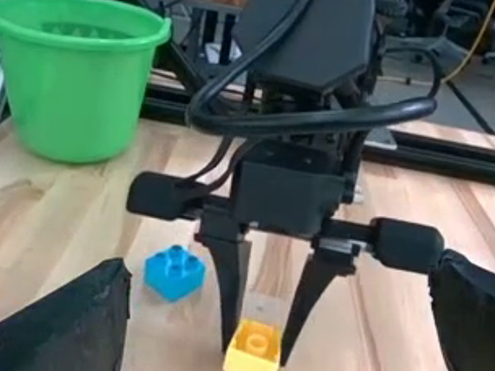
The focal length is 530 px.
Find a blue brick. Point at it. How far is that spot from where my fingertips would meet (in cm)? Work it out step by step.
Where the fingertips would meet: pixel (290, 286), depth ≈ 10.9 cm
Blue brick: pixel (175, 274), depth ≈ 37.1 cm
Ahead = object depth - fingertip depth = 37.1 - 10.9 = 26.2 cm
Right of the fingertips ≈ -5.5 cm
Down from the fingertips ≈ 3.6 cm
Straight-line distance = √(ahead² + right² + down²) = √(26.2² + (-5.5)² + 3.6²) = 27.0 cm
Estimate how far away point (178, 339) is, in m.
0.346
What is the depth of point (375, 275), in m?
0.444
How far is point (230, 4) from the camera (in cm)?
154.5
